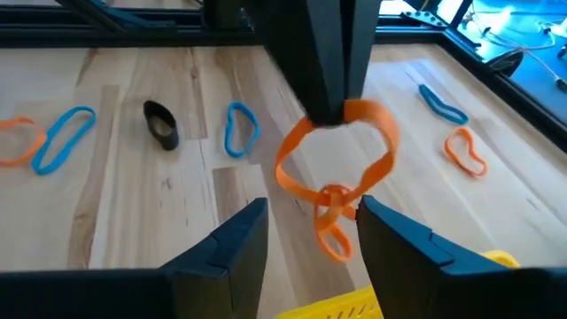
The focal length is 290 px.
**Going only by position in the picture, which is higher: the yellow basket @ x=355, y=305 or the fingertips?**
the fingertips

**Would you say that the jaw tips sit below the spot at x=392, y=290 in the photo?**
no

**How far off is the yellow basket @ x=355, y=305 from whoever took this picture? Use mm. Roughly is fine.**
around 148 millimetres

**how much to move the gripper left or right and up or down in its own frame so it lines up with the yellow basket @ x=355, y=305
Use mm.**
right: 24 millimetres, then down: 67 millimetres

